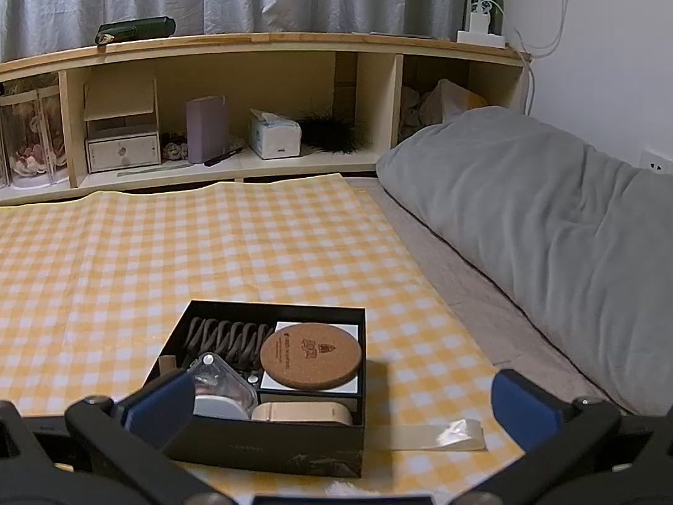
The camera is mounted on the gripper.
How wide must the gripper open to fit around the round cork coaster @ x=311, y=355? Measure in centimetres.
9.9 centimetres.

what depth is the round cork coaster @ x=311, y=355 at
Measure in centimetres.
43.5 centimetres.

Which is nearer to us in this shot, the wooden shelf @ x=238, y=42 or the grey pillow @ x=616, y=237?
The grey pillow.

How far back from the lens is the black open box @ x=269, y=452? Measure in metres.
0.359 metres.

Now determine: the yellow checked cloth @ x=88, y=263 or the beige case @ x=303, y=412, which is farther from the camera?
The yellow checked cloth.

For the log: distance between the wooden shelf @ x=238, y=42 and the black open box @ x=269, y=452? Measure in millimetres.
744 millimetres.

